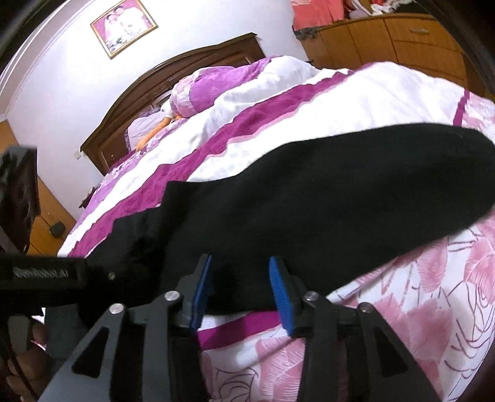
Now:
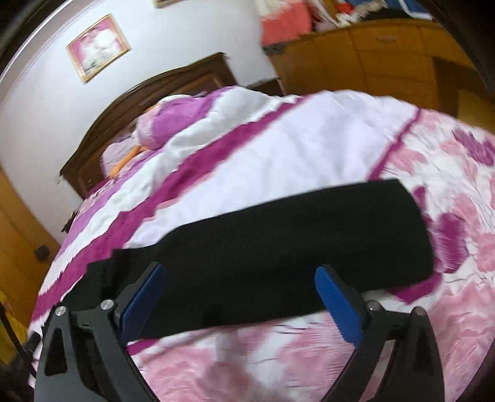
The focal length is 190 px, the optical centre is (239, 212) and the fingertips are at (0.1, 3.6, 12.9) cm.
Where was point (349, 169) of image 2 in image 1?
[437, 117]
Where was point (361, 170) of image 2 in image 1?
[447, 120]
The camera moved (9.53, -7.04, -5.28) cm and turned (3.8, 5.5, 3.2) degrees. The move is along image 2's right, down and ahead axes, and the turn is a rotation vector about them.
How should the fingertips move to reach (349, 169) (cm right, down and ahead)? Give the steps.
In image 1: (437, 117)
Lens distortion: too large to triangulate
Depth: about 19.0 cm
Right of the camera: about 12.8 cm
Down from the camera: about -5.0 cm
From the fingertips = (right, down, depth) - fingertips = (12.8, -5.0, 19.0) - (0.1, 3.6, 12.9) = (12.7, -8.6, 6.1) cm
Would the fingertips close on that exact spot? no
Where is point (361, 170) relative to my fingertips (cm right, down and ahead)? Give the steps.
In image 1: (447, 120)
Lens distortion: too large to triangulate
Depth: about 18.0 cm
Right of the camera: about 14.0 cm
Down from the camera: about -4.7 cm
From the fingertips = (right, down, depth) - fingertips = (14.0, -4.7, 18.0) - (0.1, 3.6, 12.9) = (13.9, -8.3, 5.1) cm
Would the fingertips close on that exact spot? no
